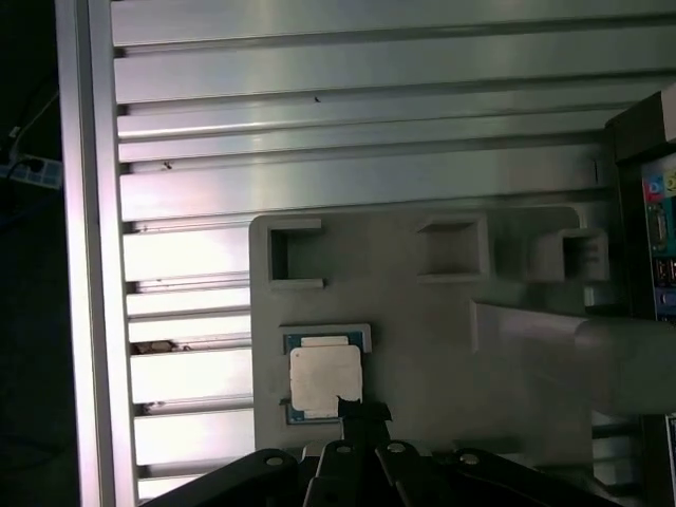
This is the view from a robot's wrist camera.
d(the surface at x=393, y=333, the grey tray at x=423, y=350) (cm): 2.2
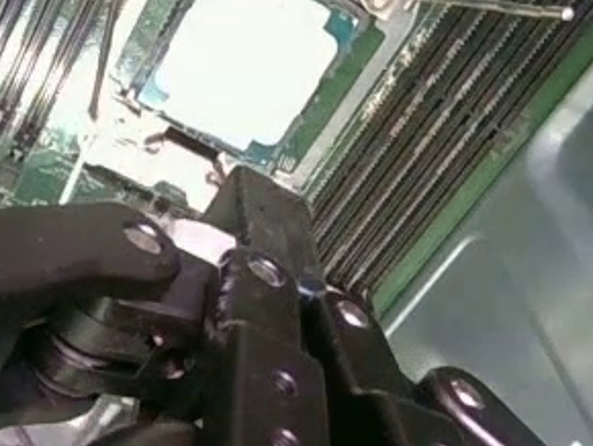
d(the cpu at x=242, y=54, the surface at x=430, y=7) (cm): 5.7
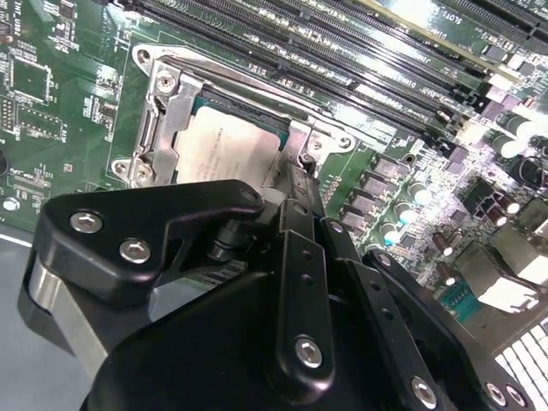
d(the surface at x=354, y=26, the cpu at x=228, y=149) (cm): 7.2
